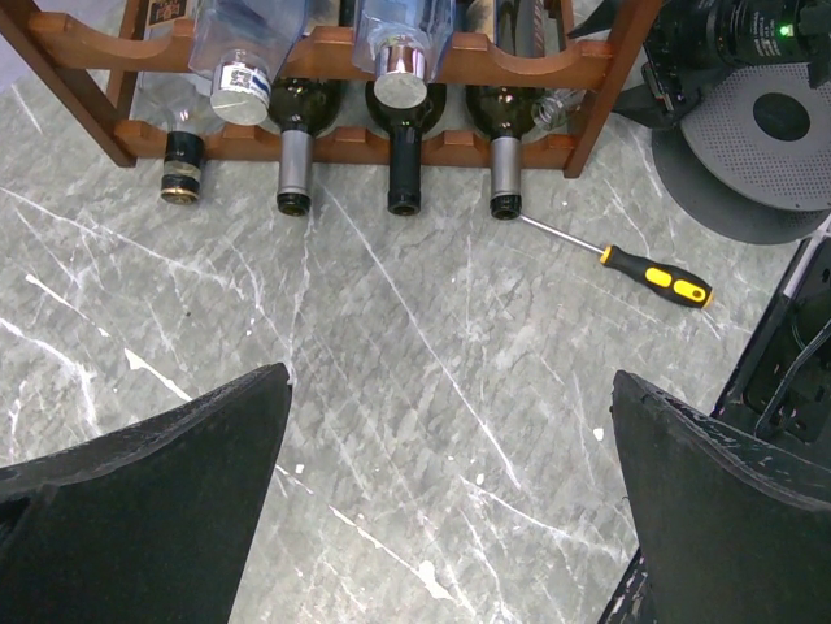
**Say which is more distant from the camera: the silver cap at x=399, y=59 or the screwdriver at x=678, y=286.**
the screwdriver

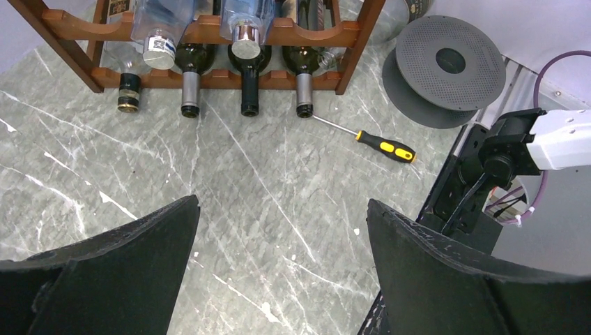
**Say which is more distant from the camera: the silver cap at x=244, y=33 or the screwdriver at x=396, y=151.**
the screwdriver

